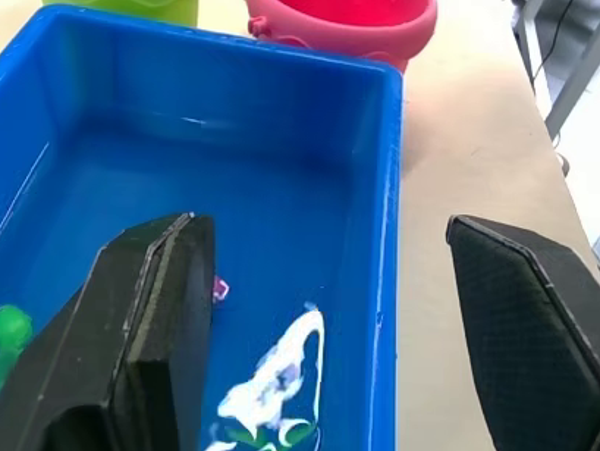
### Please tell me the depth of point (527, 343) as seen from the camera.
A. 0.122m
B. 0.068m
B

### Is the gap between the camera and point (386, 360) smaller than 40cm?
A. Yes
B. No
A

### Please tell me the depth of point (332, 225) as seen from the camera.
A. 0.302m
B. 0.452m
A

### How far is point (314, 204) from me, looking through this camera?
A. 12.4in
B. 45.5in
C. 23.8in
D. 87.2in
A

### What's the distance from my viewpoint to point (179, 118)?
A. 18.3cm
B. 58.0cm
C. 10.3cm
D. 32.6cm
D

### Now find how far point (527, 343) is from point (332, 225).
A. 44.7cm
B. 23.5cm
B

